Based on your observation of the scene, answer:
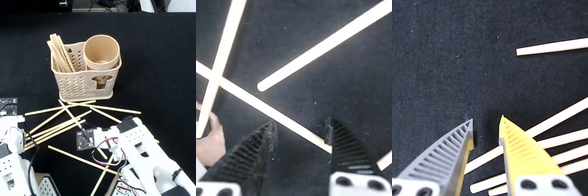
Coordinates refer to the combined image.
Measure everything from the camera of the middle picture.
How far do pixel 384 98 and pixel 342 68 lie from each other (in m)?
0.034

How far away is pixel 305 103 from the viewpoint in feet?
0.383

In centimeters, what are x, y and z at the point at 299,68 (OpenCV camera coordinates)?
(0.3, -1.7, 10.6)

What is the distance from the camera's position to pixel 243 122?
124 mm

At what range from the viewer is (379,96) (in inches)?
4.50

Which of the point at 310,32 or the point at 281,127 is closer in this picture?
the point at 310,32

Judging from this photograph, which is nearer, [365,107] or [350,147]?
[350,147]

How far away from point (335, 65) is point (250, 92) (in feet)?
0.175

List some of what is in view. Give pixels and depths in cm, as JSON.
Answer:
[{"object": "long chopstick", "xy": [241, 94], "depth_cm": 11.4}]

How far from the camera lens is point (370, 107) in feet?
0.388

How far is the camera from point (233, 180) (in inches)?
3.11

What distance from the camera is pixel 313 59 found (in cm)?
10.3

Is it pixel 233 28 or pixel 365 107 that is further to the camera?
pixel 365 107

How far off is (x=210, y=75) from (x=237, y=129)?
1.62 inches

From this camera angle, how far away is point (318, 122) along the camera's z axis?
0.407 ft

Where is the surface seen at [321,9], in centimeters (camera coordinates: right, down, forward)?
(1.3, -4.3, 9.1)

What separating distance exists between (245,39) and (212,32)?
0.055ft

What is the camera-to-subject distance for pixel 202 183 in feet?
0.241
